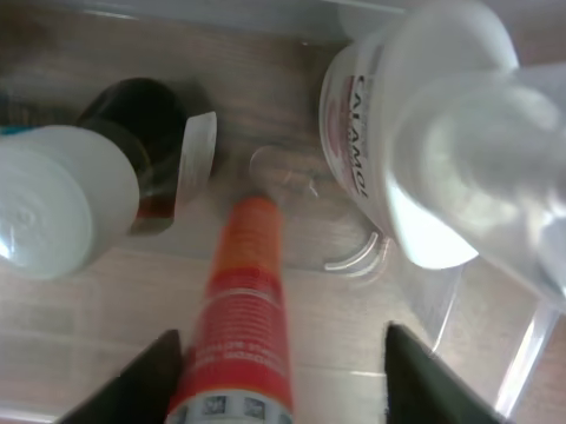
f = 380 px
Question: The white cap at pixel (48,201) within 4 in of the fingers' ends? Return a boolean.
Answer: true

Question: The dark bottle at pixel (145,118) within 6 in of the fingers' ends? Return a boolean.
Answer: true

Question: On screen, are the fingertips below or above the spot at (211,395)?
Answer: above

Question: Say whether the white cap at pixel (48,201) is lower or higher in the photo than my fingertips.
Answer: higher

